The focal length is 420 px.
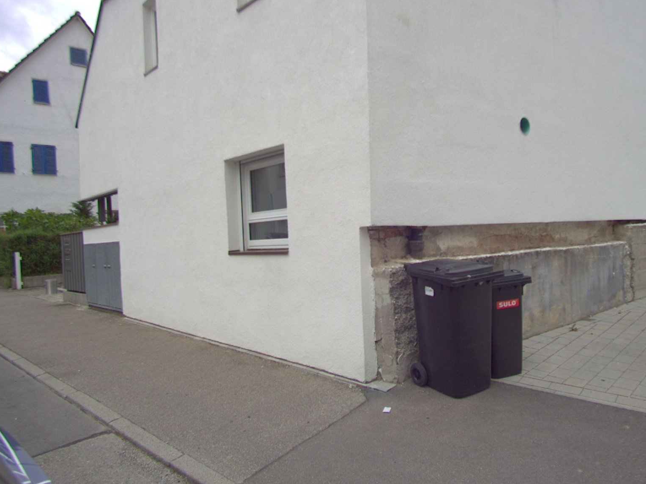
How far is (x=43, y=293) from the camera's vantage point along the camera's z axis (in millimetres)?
12677

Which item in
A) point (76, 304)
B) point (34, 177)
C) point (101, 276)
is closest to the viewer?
point (101, 276)

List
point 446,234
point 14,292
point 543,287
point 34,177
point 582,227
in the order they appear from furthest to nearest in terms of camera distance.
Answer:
1. point 34,177
2. point 14,292
3. point 582,227
4. point 543,287
5. point 446,234

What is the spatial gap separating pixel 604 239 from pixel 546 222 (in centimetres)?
141

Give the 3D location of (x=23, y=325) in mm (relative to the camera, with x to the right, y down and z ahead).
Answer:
(-5177, 1407, 7579)

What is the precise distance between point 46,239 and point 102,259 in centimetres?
804

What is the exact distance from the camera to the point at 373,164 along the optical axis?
12.0ft

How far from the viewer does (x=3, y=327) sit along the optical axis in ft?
24.8

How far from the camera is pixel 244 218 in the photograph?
5.43 metres

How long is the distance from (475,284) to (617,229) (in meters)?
4.43

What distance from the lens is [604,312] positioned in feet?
18.1

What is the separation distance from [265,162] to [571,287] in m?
4.34

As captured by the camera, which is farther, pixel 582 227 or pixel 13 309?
pixel 13 309

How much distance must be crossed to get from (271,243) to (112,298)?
4.49 metres

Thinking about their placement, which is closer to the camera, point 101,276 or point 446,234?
point 446,234

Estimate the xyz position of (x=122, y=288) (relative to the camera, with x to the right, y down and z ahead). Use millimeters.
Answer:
(-3483, 793, 7548)

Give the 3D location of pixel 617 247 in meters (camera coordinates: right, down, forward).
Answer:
(4.09, 0.07, 5.67)

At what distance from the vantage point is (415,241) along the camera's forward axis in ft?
13.1

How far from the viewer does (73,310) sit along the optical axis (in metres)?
8.79

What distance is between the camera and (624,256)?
19.0 feet

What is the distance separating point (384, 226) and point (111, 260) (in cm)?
599

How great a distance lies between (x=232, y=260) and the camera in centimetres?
516

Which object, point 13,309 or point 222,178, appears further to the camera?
point 13,309
